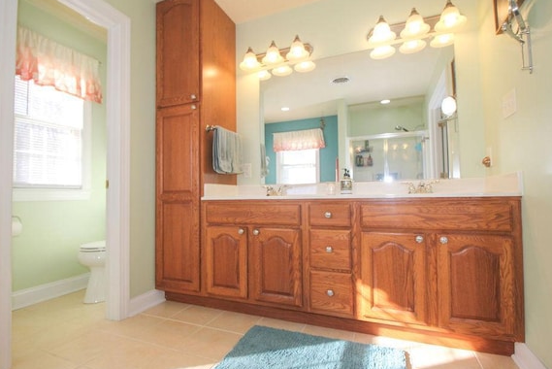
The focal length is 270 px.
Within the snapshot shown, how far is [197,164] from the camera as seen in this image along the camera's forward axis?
6.91ft

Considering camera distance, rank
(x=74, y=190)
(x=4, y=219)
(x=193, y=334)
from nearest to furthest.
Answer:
(x=4, y=219)
(x=193, y=334)
(x=74, y=190)

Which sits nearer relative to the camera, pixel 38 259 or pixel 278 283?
pixel 278 283

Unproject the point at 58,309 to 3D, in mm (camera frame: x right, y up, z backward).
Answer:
(-1694, -972, -2021)

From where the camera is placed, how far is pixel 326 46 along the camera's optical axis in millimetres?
2287

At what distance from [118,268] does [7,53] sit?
4.50 ft

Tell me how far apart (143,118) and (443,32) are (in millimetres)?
2301

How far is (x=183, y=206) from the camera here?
2121 millimetres

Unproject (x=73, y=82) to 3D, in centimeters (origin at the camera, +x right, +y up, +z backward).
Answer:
(-187, 94, -245)

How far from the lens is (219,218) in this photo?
2.00 meters

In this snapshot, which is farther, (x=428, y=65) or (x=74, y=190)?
(x=74, y=190)

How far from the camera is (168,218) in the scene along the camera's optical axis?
2.17 m

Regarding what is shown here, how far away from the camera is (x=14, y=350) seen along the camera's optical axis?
1427mm

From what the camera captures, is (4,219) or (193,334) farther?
(193,334)

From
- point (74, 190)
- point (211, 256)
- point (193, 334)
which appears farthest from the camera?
point (74, 190)

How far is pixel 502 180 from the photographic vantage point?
157 centimetres

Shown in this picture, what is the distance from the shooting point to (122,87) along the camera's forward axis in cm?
196

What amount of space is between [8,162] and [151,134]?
1.02 meters

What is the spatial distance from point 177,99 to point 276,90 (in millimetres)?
863

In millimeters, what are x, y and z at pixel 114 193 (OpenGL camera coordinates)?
(-1147, -67, -1884)

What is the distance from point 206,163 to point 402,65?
1.67 m

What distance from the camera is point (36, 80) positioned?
2206 mm

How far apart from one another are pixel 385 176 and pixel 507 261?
90 centimetres
